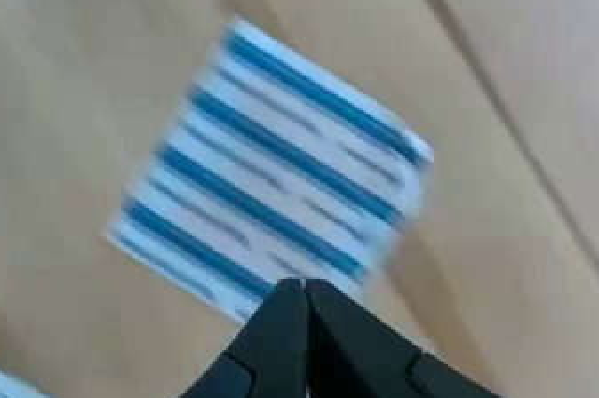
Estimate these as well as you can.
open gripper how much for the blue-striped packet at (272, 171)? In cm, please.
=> 6.1 cm
